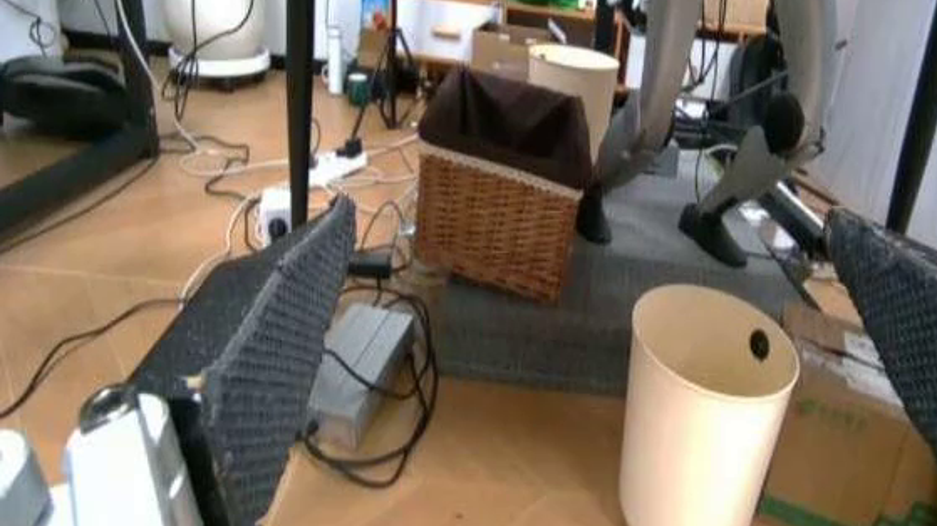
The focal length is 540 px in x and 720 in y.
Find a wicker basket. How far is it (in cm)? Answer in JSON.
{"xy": [493, 221], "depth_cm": 102.4}
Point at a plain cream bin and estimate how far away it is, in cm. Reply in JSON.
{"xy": [713, 366], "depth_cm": 85.5}
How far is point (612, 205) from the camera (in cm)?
148.2
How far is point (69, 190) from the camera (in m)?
1.38
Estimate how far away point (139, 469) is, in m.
0.06
